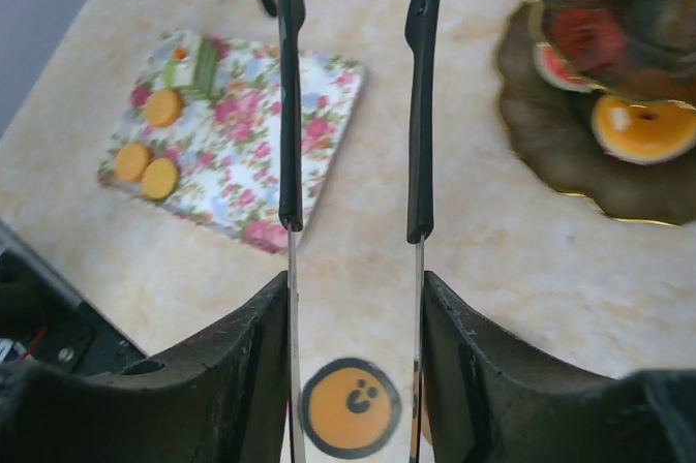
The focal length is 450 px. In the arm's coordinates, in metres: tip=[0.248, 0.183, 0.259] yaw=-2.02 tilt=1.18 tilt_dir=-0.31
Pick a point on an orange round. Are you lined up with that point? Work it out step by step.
Orange round: at (646, 126)
Going straight down, the gripper lands at: (456, 323)
Error right in the picture: about 0.153 m
Error up in the picture: about 0.134 m
Picture right, in the arm's axes = (cos(yaw), sin(yaw)) = (cos(-2.02), sin(-2.02)) = (-0.434, -0.901)
Picture up, in the arm's axes = (-sin(yaw), cos(yaw)) = (0.901, -0.434)
Move = error right * picture right + error up * picture up = 0.153 * (-0.434, -0.901) + 0.134 * (0.901, -0.434) = (0.054, -0.196) m
Goal = tip + move = (0.248, 0.183) + (0.054, -0.196) = (0.302, -0.013) m
Distance to move = sqrt(0.054^2 + (-0.196)^2) = 0.203 m
Lined up (within 0.02 m)? 0.203 >= 0.02, so no
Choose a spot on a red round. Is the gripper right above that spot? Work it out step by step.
Red round: at (588, 34)
Going straight down, the gripper lands at: (456, 323)
Error right in the picture: about 0.103 m
Error up in the picture: about 0.148 m
Picture right, in the arm's axes = (cos(yaw), sin(yaw)) = (cos(-2.02), sin(-2.02)) = (-0.434, -0.901)
Picture up, in the arm's axes = (-sin(yaw), cos(yaw)) = (0.901, -0.434)
Move = error right * picture right + error up * picture up = 0.103 * (-0.434, -0.901) + 0.148 * (0.901, -0.434) = (0.089, -0.157) m
Goal = tip + move = (0.248, 0.183) + (0.089, -0.157) = (0.337, 0.026) m
Distance to move = sqrt(0.089^2 + (-0.157)^2) = 0.180 m
Lined up (within 0.02 m)? 0.180 >= 0.02, so no
